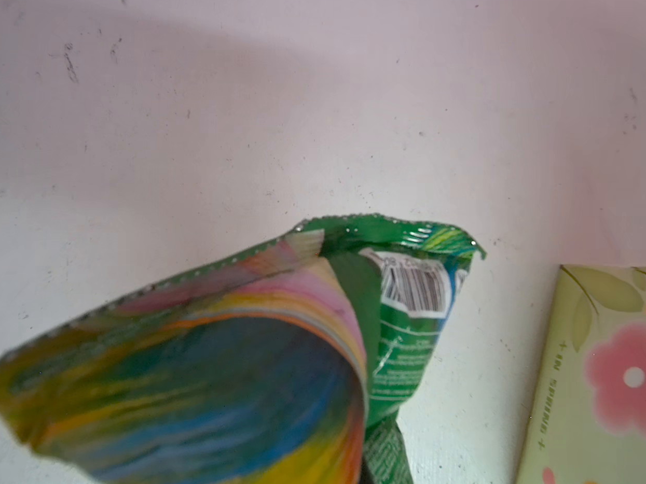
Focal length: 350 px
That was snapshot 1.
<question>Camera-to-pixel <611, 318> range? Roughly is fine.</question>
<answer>258 millimeters</answer>
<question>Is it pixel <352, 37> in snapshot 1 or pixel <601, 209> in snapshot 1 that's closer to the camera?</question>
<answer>pixel <352, 37> in snapshot 1</answer>
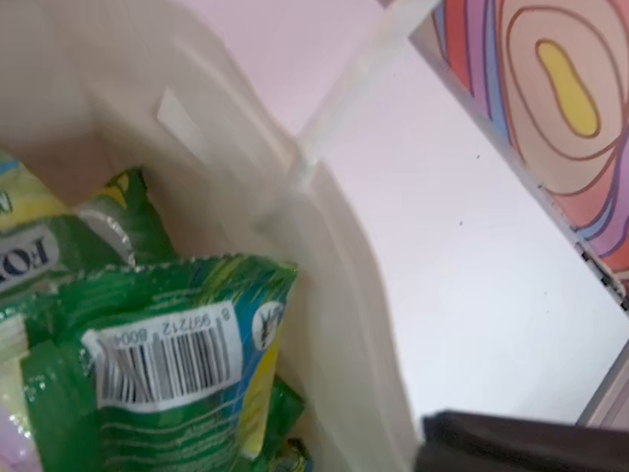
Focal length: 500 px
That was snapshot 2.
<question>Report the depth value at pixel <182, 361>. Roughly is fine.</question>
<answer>112 millimeters</answer>
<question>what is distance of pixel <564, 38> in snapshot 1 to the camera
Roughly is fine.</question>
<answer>341 millimeters</answer>
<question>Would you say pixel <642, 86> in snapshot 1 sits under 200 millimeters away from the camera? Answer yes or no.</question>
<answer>no</answer>
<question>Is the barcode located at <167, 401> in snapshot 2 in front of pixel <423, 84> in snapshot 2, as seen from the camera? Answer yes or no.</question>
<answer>yes</answer>
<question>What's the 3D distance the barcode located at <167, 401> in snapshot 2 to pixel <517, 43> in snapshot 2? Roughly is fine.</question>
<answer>480 millimeters</answer>
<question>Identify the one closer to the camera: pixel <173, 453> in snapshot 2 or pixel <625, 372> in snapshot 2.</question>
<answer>pixel <173, 453> in snapshot 2</answer>
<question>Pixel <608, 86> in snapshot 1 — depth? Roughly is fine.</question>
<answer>359 millimeters</answer>
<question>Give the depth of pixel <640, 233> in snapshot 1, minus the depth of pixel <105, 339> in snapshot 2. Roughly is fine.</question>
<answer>257 millimeters</answer>
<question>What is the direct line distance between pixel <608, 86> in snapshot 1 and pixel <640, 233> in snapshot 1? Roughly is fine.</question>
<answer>139 millimeters</answer>
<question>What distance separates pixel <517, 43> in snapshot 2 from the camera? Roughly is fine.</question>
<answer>489 millimeters</answer>
